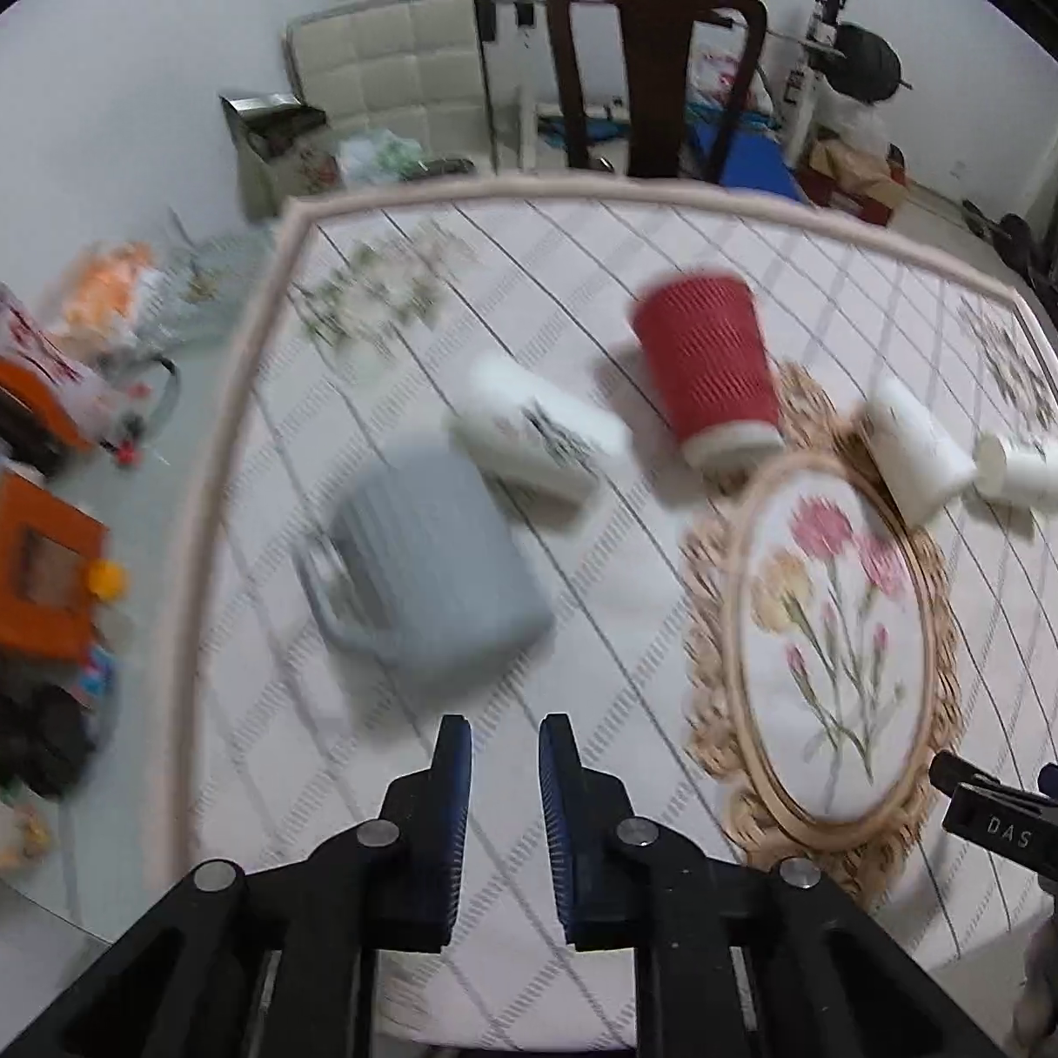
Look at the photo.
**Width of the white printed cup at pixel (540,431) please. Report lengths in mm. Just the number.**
60

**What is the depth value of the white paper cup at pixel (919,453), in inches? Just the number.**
10.0

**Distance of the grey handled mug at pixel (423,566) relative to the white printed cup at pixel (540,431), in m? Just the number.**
0.093

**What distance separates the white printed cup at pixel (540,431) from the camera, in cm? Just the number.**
26.6

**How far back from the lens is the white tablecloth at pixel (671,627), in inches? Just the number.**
11.6

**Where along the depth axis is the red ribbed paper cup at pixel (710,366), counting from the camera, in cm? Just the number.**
26.4

